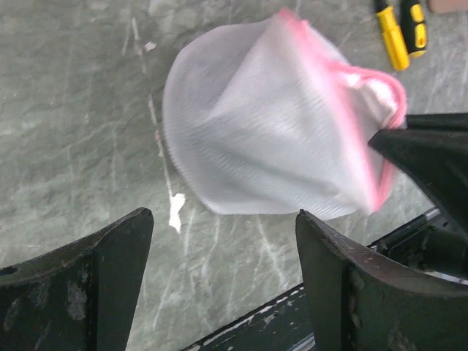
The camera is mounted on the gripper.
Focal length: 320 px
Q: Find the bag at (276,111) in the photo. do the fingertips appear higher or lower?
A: In the photo, the fingertips appear lower than the bag at (276,111).
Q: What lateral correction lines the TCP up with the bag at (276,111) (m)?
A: 0.028 m to the right, approximately.
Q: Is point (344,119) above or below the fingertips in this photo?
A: In the photo, point (344,119) is above the fingertips.
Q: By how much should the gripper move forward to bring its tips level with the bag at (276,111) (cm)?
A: Close to 6.1 cm.
